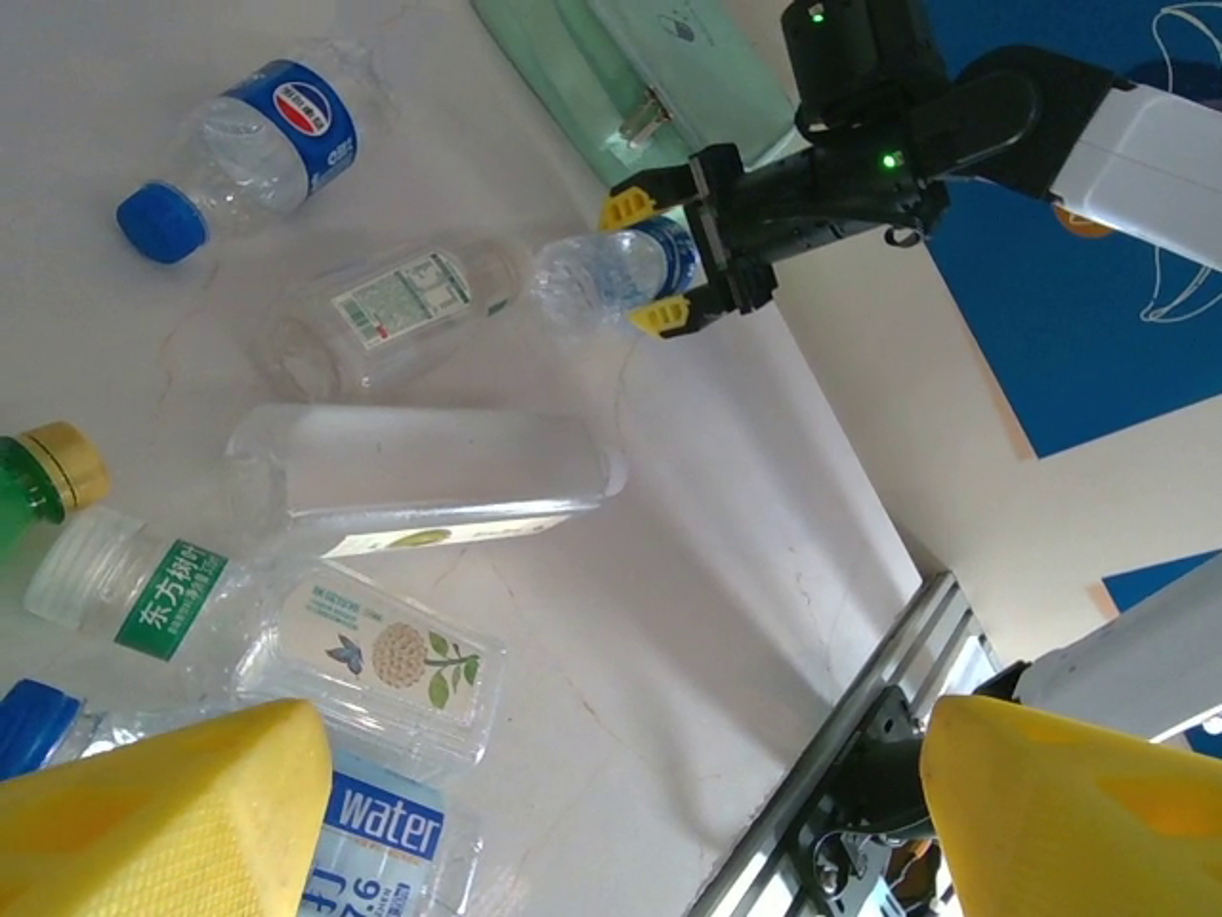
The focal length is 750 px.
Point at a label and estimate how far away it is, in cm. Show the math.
Location: (167, 606)
Opposite edges: (145, 584), (196, 615)
Apparent size = √((196 - 145)² + (615 - 584)²) = 60 px
Actual size ≈ 1.9 cm
Distance = focal length · actual size / apparent size = 750 · 1.9 / 60 = 23.8 cm
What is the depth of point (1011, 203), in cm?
65.6
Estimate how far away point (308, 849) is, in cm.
8.9
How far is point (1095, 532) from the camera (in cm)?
68.7
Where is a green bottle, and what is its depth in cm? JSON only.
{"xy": [52, 472], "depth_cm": 23.9}
